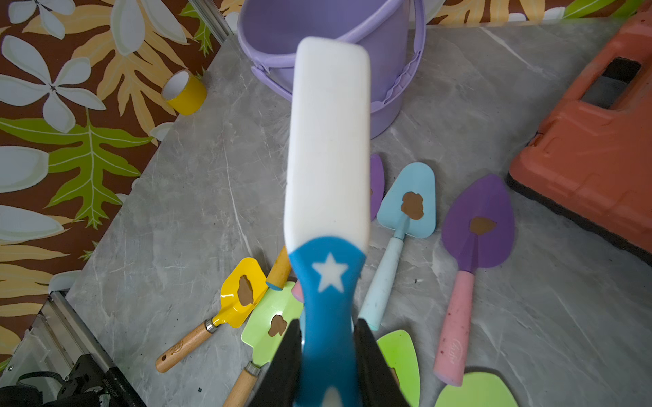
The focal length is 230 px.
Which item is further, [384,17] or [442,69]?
[442,69]

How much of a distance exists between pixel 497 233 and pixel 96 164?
75.5 cm

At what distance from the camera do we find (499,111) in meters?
0.31

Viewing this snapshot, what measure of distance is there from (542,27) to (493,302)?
37.9 centimetres

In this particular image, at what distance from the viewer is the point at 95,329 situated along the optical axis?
42.4 centimetres

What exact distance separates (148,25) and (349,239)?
721 millimetres

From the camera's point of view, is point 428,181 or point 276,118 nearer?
point 428,181

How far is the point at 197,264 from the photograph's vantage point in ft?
1.30

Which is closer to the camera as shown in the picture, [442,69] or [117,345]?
[442,69]

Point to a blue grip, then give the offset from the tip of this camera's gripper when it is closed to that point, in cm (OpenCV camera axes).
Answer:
(329, 326), offset (0.1, -1.3, -2.1)

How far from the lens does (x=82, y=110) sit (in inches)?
18.47

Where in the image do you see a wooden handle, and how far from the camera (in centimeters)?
(185, 346), 32.3 centimeters

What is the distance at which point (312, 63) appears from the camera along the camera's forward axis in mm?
98

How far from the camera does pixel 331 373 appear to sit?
0.227ft

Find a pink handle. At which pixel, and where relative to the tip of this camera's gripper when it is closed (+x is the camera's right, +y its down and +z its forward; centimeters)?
[454, 332], offset (12.7, 6.8, 12.7)

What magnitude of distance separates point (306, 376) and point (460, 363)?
214mm

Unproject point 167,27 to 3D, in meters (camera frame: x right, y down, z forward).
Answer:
(-0.384, -0.399, 0.558)

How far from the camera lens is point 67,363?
1.370 feet

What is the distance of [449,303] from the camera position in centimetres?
24.4

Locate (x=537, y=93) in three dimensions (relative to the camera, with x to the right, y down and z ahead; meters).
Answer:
(0.286, -0.137, 0.306)

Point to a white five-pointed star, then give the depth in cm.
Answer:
[330, 276], 8.0 cm
